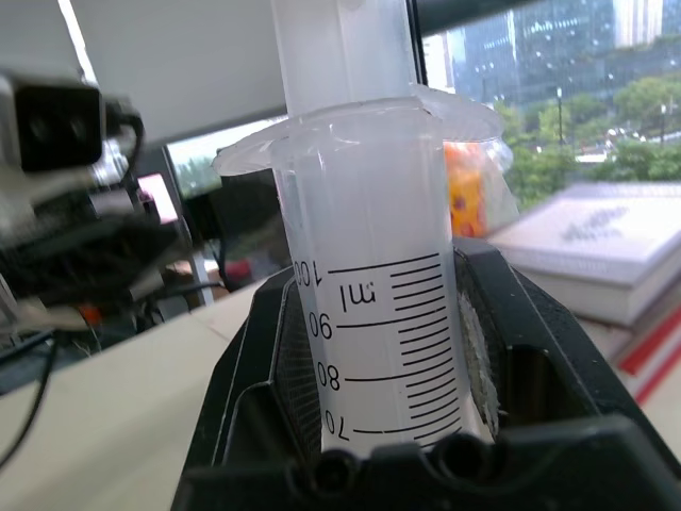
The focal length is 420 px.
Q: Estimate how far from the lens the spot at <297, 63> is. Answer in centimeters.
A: 8.0
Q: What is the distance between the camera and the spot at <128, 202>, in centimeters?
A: 16.9
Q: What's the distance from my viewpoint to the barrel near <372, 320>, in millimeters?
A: 79
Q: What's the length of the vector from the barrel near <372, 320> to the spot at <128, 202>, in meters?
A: 0.132
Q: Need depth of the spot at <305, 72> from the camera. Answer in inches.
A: 3.1
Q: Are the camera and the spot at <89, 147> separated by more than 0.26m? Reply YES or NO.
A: NO
